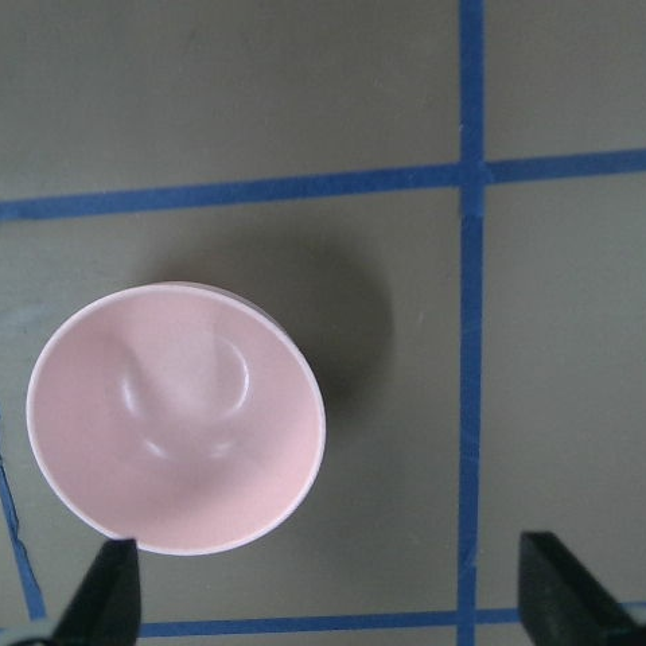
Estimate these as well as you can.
<question>Say the move that gets the fingers lined up with the bowl @ column 175, row 404. Measure in centimeters. Just the number. Count left and up as positive.</question>
<answer>[+6.3, +0.4]</answer>
<question>From where this photo was taken, how far away is the bowl @ column 175, row 404 (centimeters)? Just the number.</question>
<answer>30.3</answer>
